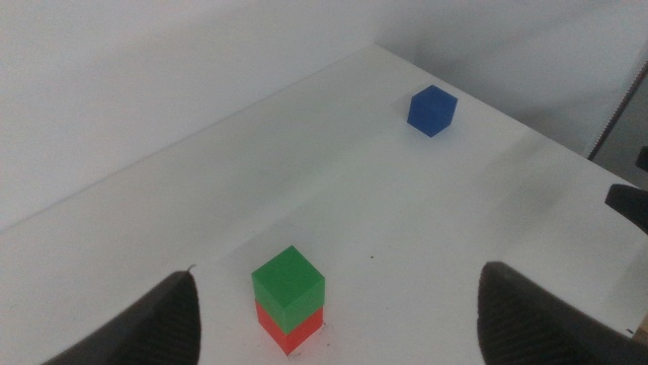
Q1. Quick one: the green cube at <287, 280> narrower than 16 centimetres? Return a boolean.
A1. True

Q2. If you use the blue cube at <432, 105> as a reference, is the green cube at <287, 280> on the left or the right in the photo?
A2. left

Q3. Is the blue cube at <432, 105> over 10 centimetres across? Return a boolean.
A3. False

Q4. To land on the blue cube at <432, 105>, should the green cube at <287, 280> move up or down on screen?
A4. up

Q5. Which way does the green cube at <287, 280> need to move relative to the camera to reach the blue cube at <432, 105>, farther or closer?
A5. farther

